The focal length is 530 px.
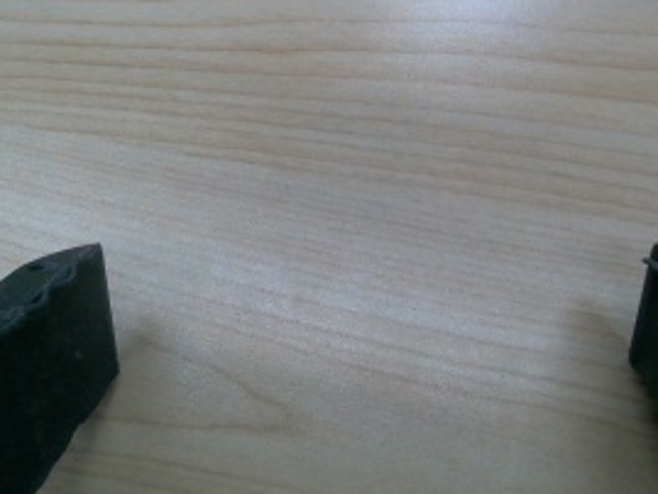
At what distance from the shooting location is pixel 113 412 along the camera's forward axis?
0.331ft

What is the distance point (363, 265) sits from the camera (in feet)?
0.369

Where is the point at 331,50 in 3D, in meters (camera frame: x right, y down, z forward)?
(0.001, -0.052, 0.137)

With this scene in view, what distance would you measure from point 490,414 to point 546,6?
11.0 centimetres

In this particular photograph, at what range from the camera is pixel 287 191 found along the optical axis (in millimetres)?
120

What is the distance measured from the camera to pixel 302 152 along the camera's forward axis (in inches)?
4.90

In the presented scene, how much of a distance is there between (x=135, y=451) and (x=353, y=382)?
0.042m

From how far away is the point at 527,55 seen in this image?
13.5cm

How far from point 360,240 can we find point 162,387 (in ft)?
0.163

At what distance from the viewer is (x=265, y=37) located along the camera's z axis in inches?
5.48

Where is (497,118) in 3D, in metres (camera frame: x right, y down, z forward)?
(0.041, -0.031, 0.128)

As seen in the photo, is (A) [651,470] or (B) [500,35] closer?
(A) [651,470]

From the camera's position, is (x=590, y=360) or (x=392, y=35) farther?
(x=392, y=35)

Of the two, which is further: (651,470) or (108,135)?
(108,135)

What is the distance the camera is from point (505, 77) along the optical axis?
0.133 meters

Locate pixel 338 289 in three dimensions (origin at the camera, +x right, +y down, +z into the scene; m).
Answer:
(0.002, 0.009, 0.110)

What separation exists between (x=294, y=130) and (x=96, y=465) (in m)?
0.082

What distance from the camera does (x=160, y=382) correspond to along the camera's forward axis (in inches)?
4.06

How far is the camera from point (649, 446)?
9.7 centimetres

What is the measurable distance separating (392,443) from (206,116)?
3.37 inches

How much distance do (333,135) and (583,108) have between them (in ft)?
0.201
